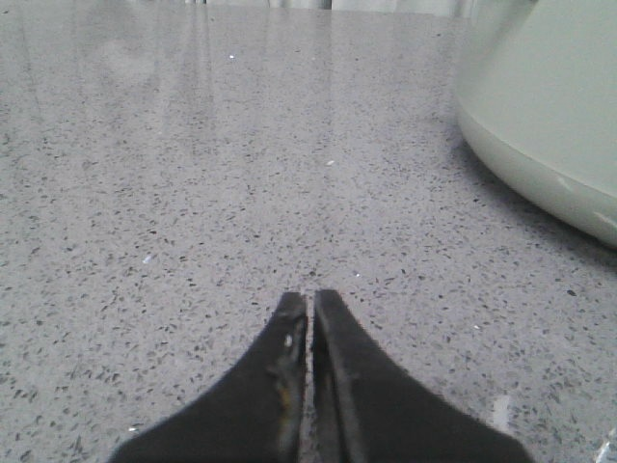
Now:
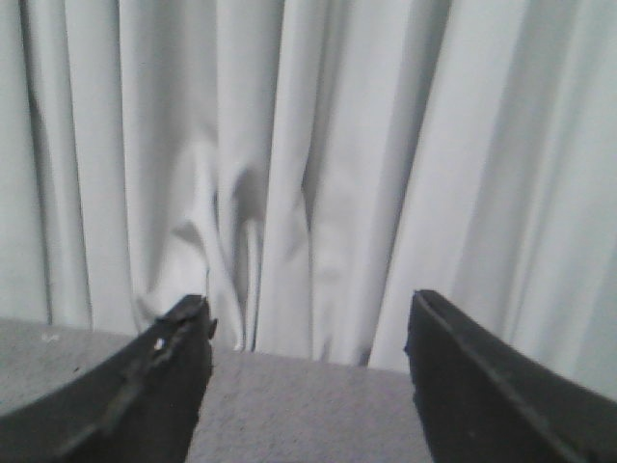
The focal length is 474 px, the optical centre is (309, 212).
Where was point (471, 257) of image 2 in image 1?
out of view
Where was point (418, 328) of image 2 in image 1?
on the gripper
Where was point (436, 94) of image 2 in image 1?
out of view
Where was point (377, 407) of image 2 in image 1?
[338, 29]
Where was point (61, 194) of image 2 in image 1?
out of view
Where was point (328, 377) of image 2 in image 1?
[285, 17]
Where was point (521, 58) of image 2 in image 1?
out of view
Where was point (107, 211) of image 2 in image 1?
out of view
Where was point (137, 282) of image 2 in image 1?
out of view
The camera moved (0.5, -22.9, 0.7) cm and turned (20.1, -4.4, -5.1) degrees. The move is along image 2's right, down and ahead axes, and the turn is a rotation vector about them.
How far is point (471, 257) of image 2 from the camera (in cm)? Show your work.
Same point in image 1: out of view, so can't triangulate
Depth by eye ≈ 57.7 cm
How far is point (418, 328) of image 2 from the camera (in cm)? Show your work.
Same point in image 1: it moves with the camera, so can't triangulate
Depth by eye ≈ 10.2 cm
